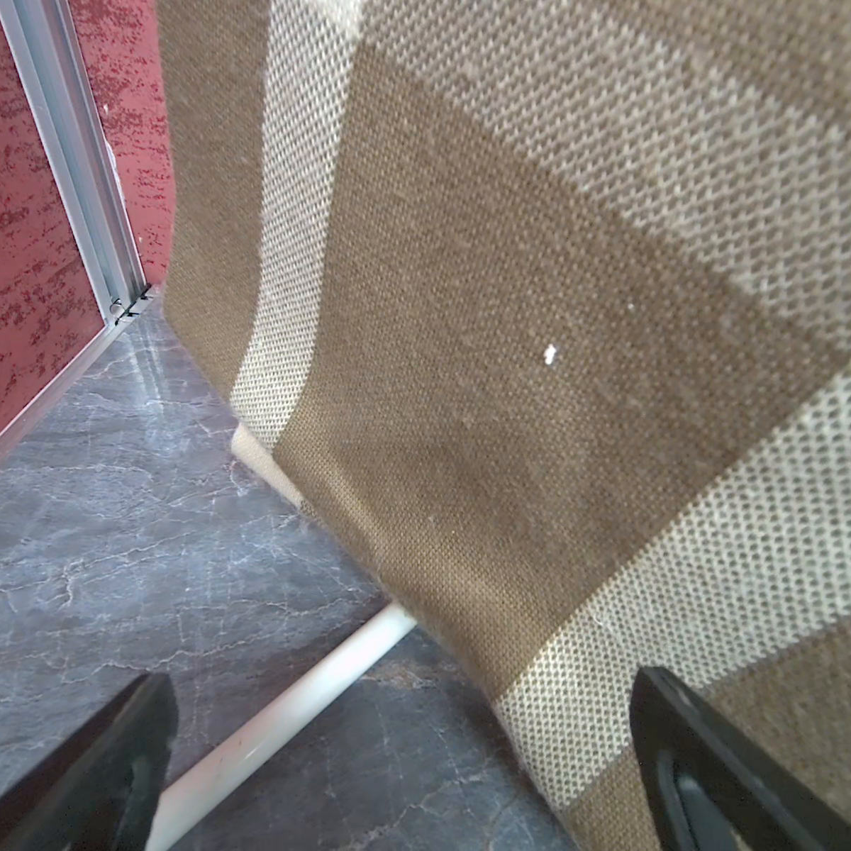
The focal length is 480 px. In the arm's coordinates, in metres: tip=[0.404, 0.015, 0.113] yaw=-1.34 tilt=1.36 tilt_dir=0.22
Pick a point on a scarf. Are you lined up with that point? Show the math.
Scarf: pixel (537, 331)
Spot straight below the gripper: (379, 838)
Offset right in the picture ≈ 0.026 m
Offset up in the picture ≈ 0.053 m
Picture right, in the arm's axes = (cos(yaw), sin(yaw)) = (cos(-1.34), sin(-1.34)) = (0.229, -0.973)
Picture up, in the arm's axes = (-sin(yaw), cos(yaw)) = (0.973, 0.229)
Move = offset right · picture right + offset up · picture up = 0.026 · (0.229, -0.973) + 0.053 · (0.973, 0.229) = (0.058, -0.013) m
Target = tip + move = (0.404, 0.015) + (0.058, -0.013) = (0.462, 0.002) m
Length of the move = √(0.058² + (-0.013)²) = 0.059 m
Lined up (within 0.02 m)? 0.059 ≥ 0.02, so no
